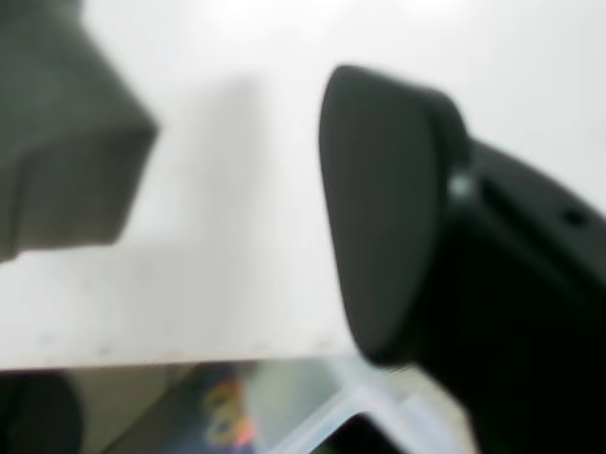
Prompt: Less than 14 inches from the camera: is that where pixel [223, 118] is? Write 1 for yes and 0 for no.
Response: 1

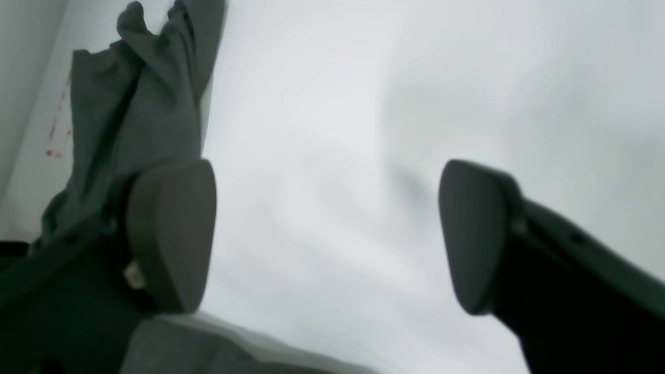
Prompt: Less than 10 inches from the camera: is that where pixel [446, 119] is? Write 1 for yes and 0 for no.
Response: 1

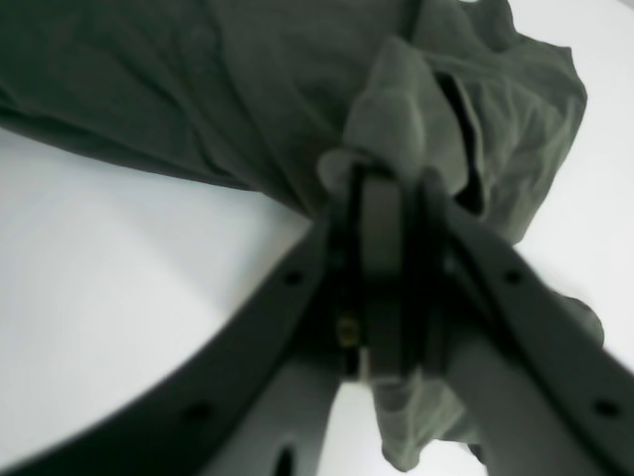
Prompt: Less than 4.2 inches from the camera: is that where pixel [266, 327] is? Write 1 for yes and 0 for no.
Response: 1

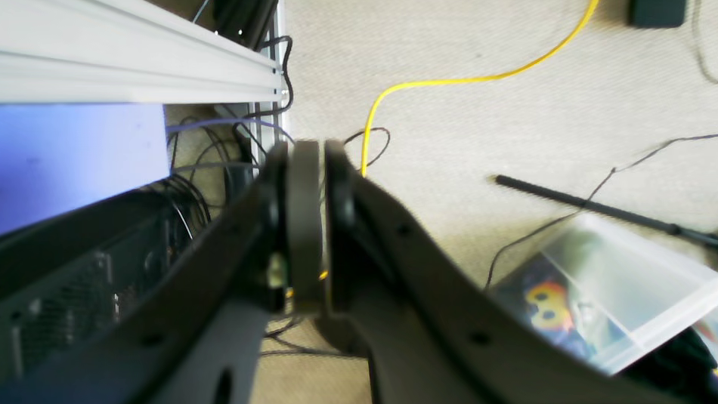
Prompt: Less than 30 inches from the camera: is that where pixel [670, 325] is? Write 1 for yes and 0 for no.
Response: 1

